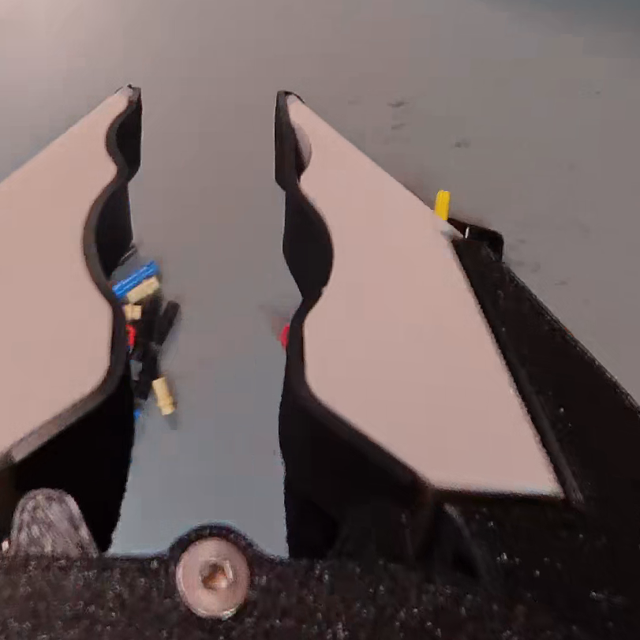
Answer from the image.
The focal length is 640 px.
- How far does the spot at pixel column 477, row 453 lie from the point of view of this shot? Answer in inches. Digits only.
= 2.9
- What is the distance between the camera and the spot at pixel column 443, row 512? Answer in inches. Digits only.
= 2.8
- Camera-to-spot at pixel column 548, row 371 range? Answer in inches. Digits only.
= 3.3
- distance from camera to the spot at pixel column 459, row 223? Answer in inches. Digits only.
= 10.1
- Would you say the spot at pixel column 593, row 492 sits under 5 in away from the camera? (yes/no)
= Yes.
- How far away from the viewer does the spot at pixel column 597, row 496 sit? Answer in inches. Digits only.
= 2.9
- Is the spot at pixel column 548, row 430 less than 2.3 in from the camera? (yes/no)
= No.
